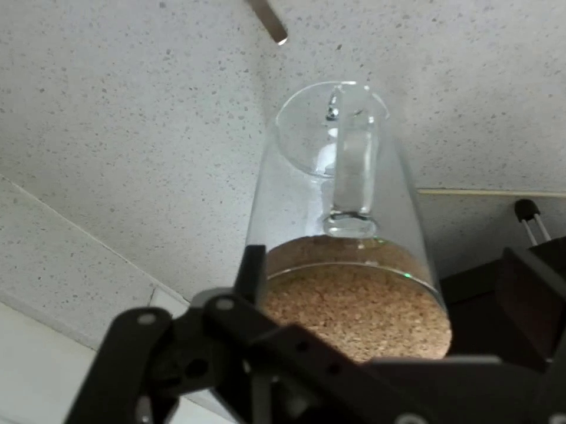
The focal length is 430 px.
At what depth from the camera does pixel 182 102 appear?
0.380 meters

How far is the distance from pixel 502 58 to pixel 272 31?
0.592ft

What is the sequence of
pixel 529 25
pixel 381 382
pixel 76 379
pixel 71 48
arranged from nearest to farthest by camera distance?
pixel 381 382 < pixel 529 25 < pixel 71 48 < pixel 76 379

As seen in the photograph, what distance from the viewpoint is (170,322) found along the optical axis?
0.354ft

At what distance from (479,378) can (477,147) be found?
0.340 meters

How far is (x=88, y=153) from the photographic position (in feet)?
1.389

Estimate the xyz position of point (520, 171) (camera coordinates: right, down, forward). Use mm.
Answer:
(225, -38, 401)

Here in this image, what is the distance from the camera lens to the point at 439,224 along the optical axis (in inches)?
17.81

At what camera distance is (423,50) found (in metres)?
0.334

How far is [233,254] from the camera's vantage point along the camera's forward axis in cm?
50.5

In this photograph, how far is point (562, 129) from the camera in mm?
369

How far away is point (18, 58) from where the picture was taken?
1.197 ft

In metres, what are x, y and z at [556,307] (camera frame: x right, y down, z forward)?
(0.079, 0.028, 0.122)

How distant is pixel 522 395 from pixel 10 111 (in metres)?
0.447

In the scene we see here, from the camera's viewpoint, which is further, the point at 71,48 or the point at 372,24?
the point at 71,48

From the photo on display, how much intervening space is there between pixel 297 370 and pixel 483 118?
35.0 cm

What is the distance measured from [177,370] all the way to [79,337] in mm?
378

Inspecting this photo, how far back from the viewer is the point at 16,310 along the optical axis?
41.4 cm

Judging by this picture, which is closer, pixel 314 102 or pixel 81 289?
pixel 314 102

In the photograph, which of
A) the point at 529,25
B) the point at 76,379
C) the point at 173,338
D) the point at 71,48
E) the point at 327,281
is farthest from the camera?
the point at 76,379

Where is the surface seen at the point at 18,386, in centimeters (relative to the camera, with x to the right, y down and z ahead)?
(-23.2, 15.4, 38.9)

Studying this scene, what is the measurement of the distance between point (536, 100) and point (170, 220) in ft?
1.210

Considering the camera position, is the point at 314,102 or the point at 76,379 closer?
the point at 314,102
